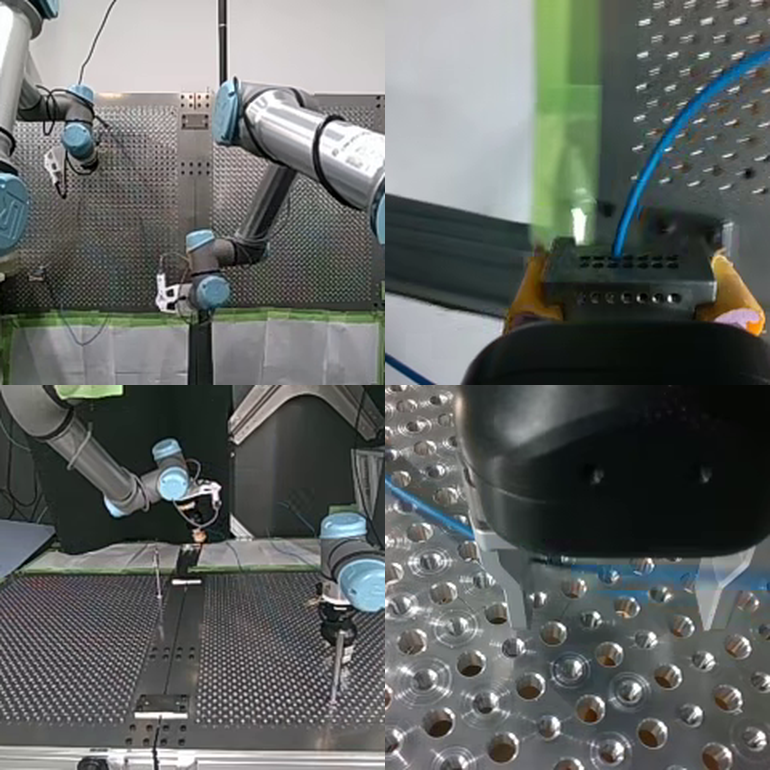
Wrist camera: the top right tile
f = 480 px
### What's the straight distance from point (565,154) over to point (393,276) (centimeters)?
I get 21.0cm.

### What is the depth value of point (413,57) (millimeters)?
Estimated at 406mm.

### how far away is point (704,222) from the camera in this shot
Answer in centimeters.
Close to 30.3cm.

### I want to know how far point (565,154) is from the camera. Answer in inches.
About 13.6in.

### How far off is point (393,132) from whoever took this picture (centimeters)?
The camera is 42.3cm from point (393,132).

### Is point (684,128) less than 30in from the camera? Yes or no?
yes

